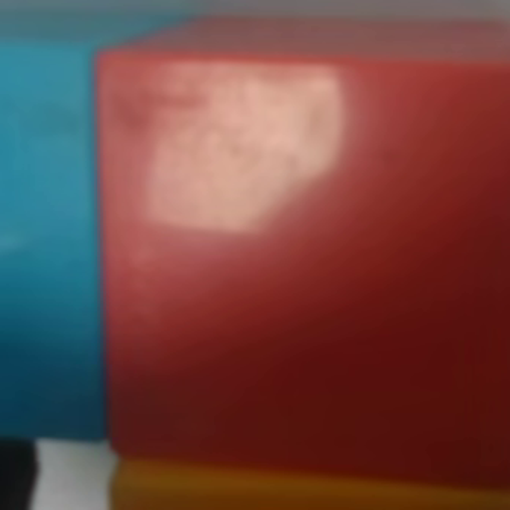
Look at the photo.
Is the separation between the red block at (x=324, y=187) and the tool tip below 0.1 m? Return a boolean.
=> True
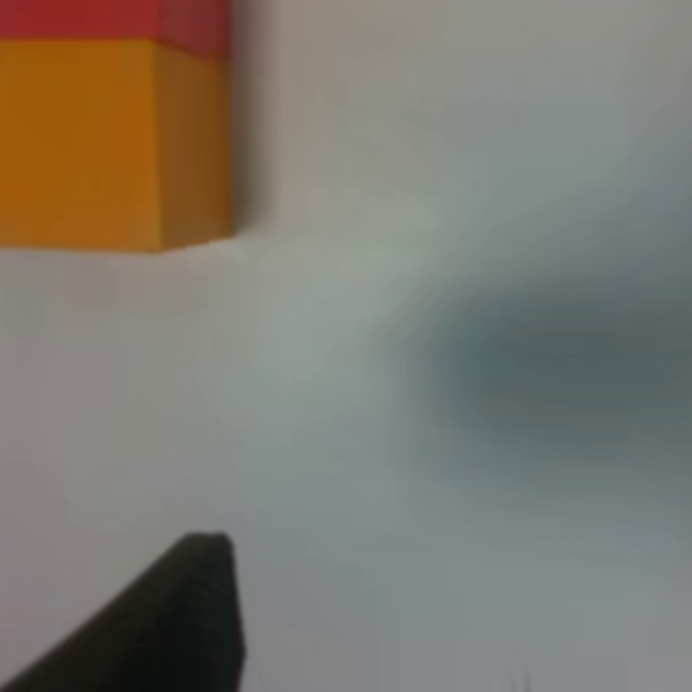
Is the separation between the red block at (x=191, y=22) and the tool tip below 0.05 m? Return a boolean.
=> False
